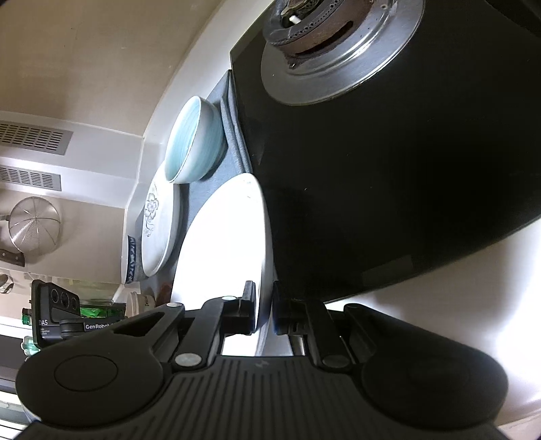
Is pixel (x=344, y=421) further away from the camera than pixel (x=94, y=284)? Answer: no
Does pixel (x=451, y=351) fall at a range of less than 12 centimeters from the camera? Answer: yes
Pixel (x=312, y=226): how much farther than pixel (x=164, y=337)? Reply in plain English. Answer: About 10.8 centimeters further away.
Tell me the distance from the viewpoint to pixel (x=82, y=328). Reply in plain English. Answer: It's roughly 19.3 centimeters from the lens.
